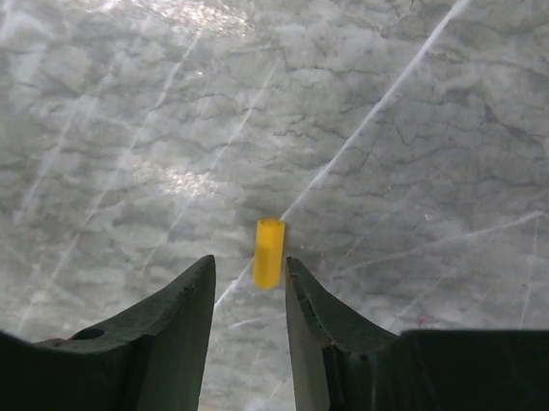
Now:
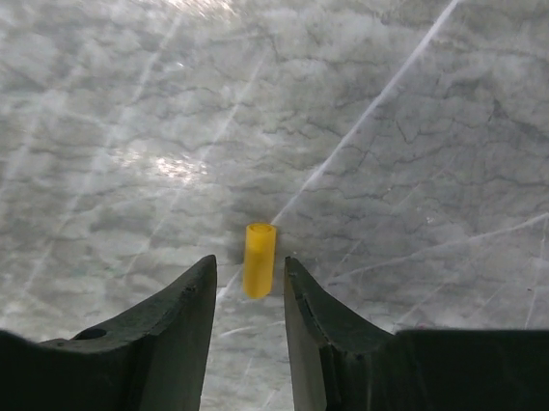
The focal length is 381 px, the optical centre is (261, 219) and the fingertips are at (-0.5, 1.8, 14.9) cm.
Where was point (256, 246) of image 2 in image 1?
[266, 240]
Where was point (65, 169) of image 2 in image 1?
[92, 167]
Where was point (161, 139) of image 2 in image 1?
[181, 140]
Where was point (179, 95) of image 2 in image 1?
[199, 101]
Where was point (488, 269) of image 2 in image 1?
[484, 265]
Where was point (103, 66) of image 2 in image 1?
[131, 74]
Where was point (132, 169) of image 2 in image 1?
[154, 167]
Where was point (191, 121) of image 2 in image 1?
[208, 124]
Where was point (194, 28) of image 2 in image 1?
[213, 41]
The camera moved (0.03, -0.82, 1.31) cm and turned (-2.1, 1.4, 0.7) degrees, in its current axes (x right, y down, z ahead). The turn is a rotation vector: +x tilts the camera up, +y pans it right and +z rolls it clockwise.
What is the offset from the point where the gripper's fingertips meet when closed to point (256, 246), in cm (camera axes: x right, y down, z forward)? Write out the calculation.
Same point in image 1: (266, 240)
Lens distortion: small
With the camera's turn undone = (266, 240) rotated by (2.1, -1.4, -0.7) degrees = (257, 226)
Shift in y = 226 − 246 = -20 px
Pixels from centre = 226 − 219 = 7 px
Depth = (focal length × move down − pixels from centre × move ahead) ÷ shift = (381 × (-0.82) − 7 × 1.31) ÷ (-20) = (-312.42 − 9.17) ÷ (-20) = -321.59 ÷ (-20) = 16.1 cm
Right of the camera = (x − centre x) × depth ÷ focal length = (256 − 261) × 16.1 ÷ 381 = -0.2 cm
Down from the camera = (y − centre y) × depth ÷ focal length = (246 − 219) × 16.1 ÷ 381 = 1.1 cm
Offset = (right, down, depth) − fingertips = (-0.2, 1.1, 16.1) − (-0.5, 1.8, 14.9) = (0.3, -0.7, 1.2) cm
Would the fingertips close on that exact spot? maybe
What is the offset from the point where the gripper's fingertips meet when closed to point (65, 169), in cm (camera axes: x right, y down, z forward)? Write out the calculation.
Same point in image 1: (92, 167)
Lens distortion: small
With the camera's turn undone = (92, 167) rotated by (2.1, -1.4, -0.7) degrees = (79, 154)
Shift in y = 154 − 169 = -15 px
Pixels from centre = 154 − 219 = -65 px
Depth = (focal length × move down − pixels from centre × move ahead) ÷ shift = (381 × (-0.82) − (-65) × 1.31) ÷ (-15) = (-312.42 − (-85.15)) ÷ (-15) = -227.27 ÷ (-15) = 15.2 cm
Right of the camera = (x − centre x) × depth ÷ focal length = (65 − 261) × 15.2 ÷ 381 = -7.8 cm
Down from the camera = (y − centre y) × depth ÷ focal length = (169 − 219) × 15.2 ÷ 381 = -2.0 cm
Offset = (right, down, depth) − fingertips = (-7.8, -2.0, 15.2) − (-0.5, 1.8, 14.9) = (-7.3, -3.8, 0.3) cm
Would the fingertips close on that exact spot? no
